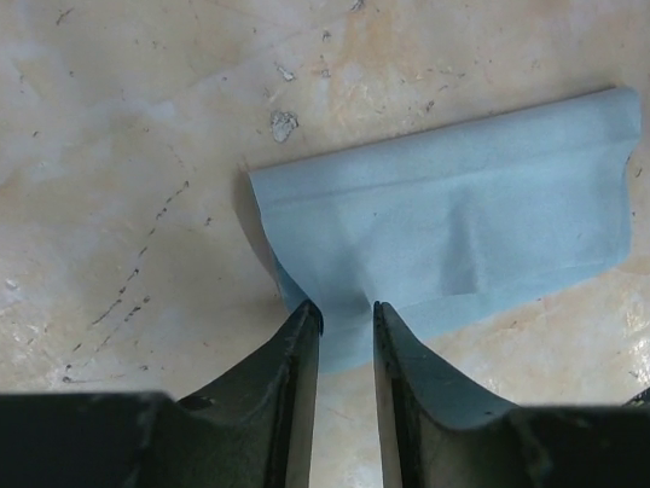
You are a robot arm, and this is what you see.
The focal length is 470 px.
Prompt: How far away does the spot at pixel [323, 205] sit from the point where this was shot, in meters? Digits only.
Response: 0.144

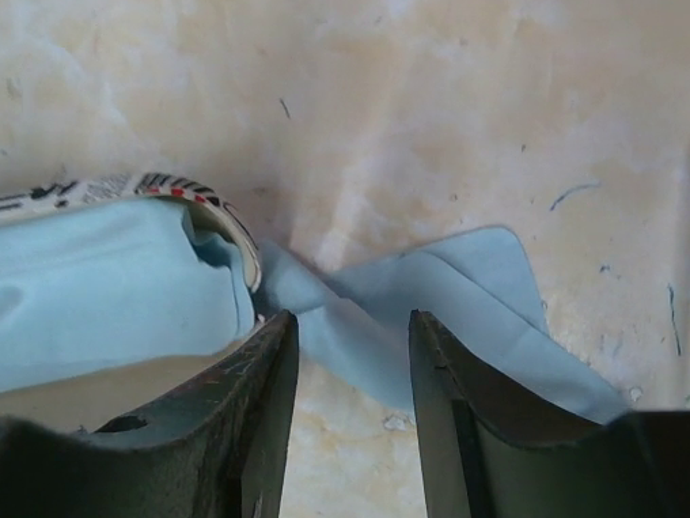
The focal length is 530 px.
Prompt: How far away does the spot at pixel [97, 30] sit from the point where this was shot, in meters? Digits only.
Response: 0.195

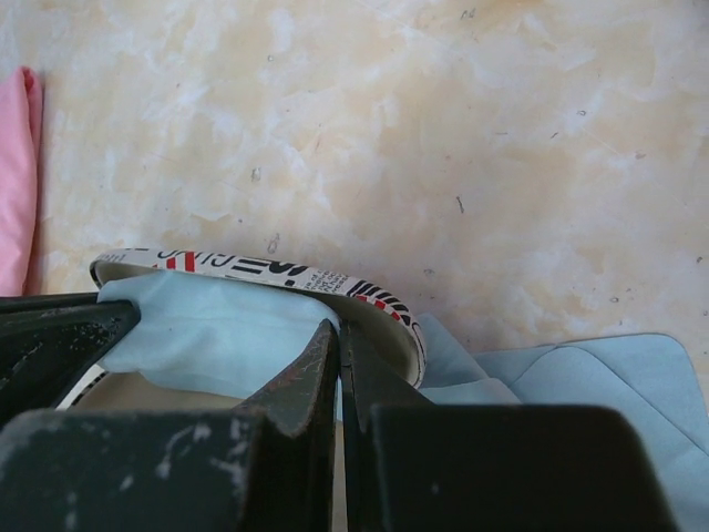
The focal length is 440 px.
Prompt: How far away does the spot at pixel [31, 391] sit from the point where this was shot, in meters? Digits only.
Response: 0.163

